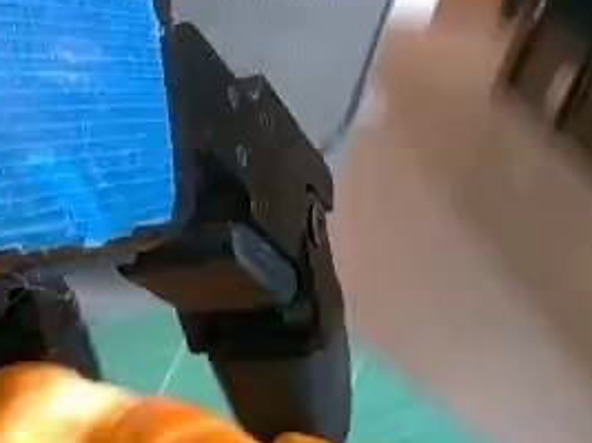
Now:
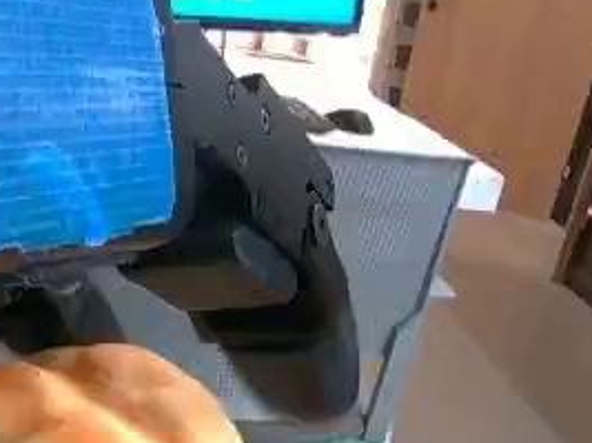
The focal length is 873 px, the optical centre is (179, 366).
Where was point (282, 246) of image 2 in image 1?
on the gripper
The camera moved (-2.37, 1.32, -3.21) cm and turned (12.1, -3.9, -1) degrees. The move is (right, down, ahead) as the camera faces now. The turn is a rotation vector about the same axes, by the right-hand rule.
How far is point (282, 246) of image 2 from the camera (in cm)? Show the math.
Match in image 1: it moves with the camera, so can't triangulate
Estimated depth ≈ 12.5 cm
